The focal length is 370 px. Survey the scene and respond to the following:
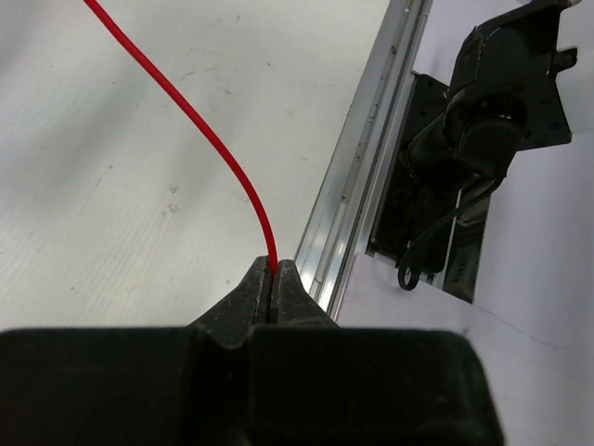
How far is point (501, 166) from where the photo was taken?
0.242 meters

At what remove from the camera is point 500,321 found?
0.333 m

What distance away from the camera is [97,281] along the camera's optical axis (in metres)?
0.246

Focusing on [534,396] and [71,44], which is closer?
[71,44]

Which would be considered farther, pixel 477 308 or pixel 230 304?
pixel 477 308

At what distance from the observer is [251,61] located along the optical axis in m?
0.327

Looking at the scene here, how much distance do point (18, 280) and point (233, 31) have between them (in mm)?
265

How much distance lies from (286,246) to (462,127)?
15.1 centimetres

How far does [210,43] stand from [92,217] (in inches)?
7.19

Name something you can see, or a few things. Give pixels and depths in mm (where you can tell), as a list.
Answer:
- aluminium rail (362, 167): 335 mm
- wire (213, 137)

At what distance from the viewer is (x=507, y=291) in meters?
0.345

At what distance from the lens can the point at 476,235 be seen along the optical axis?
35.3 cm

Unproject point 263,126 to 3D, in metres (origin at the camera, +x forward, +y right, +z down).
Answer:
(0.313, -0.023, -0.085)

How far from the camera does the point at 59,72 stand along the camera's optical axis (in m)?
0.276

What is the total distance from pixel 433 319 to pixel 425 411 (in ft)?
1.004

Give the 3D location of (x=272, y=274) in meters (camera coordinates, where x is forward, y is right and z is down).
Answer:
(0.123, -0.006, 0.016)

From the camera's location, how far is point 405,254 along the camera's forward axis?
0.290 metres

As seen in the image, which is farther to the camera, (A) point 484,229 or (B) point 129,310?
(A) point 484,229
